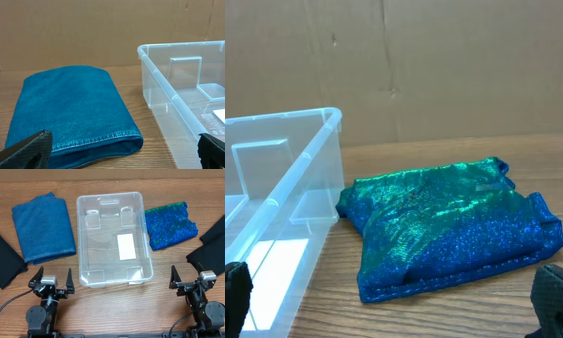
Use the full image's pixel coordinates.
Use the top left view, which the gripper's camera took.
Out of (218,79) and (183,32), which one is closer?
(218,79)

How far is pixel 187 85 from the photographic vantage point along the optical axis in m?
0.428

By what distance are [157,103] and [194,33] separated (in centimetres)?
43.1

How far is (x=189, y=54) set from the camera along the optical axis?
394 mm

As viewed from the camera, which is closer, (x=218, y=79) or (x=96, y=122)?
(x=96, y=122)

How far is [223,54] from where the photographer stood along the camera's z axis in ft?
1.306

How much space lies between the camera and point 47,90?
14.56 inches

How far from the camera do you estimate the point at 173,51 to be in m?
0.384

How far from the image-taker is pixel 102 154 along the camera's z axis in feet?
0.831

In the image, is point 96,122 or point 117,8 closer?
point 96,122

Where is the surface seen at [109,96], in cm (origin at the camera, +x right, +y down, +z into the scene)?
(-0.5, 2.7, 34.9)

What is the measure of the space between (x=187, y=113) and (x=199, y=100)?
268 millimetres

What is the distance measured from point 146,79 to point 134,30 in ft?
0.927

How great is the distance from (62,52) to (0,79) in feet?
0.764

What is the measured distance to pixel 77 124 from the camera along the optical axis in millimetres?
265

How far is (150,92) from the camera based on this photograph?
32.9 centimetres

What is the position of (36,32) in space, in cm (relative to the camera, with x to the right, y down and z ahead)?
(-26.7, -18.5, 56.0)
